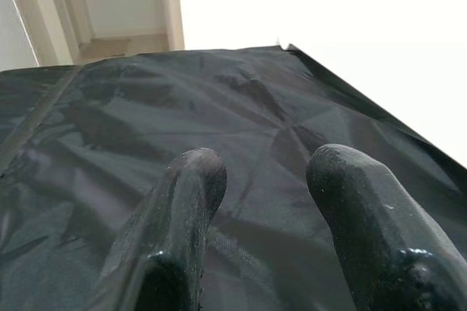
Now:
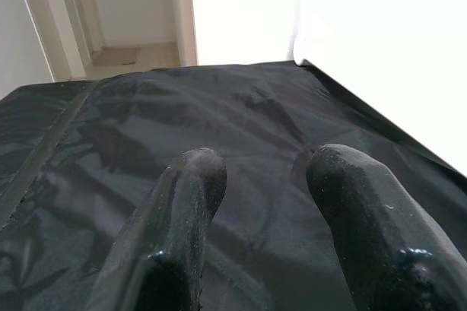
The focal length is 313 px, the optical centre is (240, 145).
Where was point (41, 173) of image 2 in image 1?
[22, 151]
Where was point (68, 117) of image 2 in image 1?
[51, 99]
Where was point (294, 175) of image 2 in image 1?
[275, 150]
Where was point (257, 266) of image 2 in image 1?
[234, 232]
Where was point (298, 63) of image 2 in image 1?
[284, 48]
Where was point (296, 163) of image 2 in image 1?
[276, 139]
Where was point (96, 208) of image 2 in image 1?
[76, 182]
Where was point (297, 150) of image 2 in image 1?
[278, 127]
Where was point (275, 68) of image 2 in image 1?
[261, 52]
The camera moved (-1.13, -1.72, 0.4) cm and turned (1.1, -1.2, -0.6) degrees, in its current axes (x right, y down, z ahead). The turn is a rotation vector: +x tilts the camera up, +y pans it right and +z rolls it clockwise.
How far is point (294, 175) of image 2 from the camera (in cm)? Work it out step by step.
Match in image 1: (275, 150)
Lens distortion: small
Without the rotation = (275, 150) rotated by (-1.1, 1.2, 0.6) degrees = (282, 156)
Shift in y = 156 - 175 = -19 px
Pixels from centre = 156 - 145 = 11 px
Depth = (focal length * move down - pixels from centre * move ahead) / shift = (313 * (-1.72) - 11 * 0.4) / (-19) = (-538.36 - 4.4) / (-19) = -542.76 / (-19) = 28.6 cm
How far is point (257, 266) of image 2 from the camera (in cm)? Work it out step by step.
Match in image 1: (234, 232)
Lens distortion: small
Without the rotation = (234, 232) rotated by (-1.1, 1.2, 0.6) degrees = (240, 238)
Shift in y = 238 - 266 = -28 px
Pixels from centre = 238 - 145 = 93 px
Depth = (focal length * move down - pixels from centre * move ahead) / shift = (313 * (-1.72) - 93 * 0.4) / (-28) = (-538.36 - 37.2) / (-28) = -575.56 / (-28) = 20.6 cm
